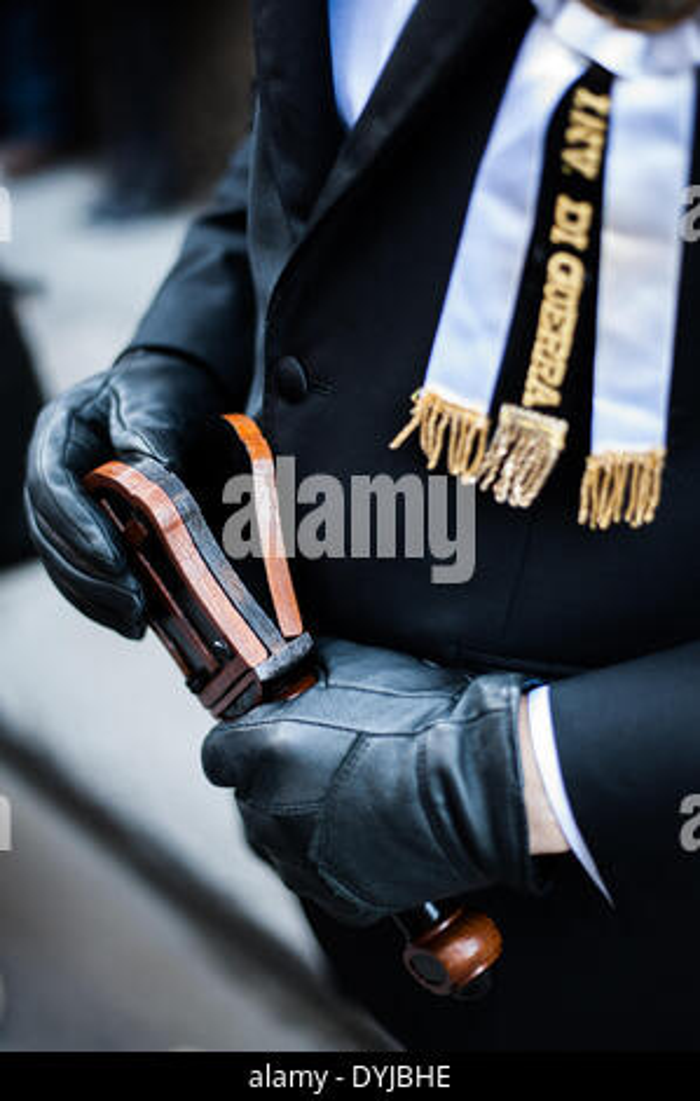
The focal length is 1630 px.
Input: Straight-line distance, the point at (x=371, y=434) to the gold fringe tassel at (x=448, y=434)?
Output: 36 millimeters
Input: Looking at this photo, what's the depth of the black leather glove at (x=382, y=783)?
Output: 667 millimeters
Input: How far does the camera sit from the wooden noisemaker instrument?
Output: 695 millimeters
Input: Give the depth of the white shirt cuff relative to the camera.
Output: 656 millimeters
Input: please estimate depth for the gold fringe tassel at (x=448, y=434)
Output: 669 millimeters
Input: Report the point-to-point distance between the black leather glove at (x=382, y=783) and the wooden noisemaker instrument at (x=254, y=650).
Output: 81 millimeters
Input: How far off is the point at (x=509, y=549) from the white shirt cuff at (x=558, y=781)?
Output: 97 millimeters
